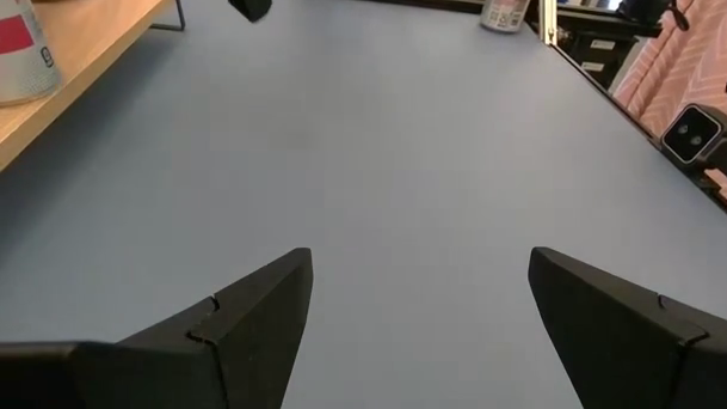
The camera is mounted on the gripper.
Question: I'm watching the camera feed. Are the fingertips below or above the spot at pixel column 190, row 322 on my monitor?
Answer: Above.

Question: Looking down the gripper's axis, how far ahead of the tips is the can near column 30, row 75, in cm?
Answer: About 14.1 centimeters.

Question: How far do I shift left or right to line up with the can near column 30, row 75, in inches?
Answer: 8.7 inches left.

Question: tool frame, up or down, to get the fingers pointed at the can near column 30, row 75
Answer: Up.

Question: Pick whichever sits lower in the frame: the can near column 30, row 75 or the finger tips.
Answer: The finger tips.

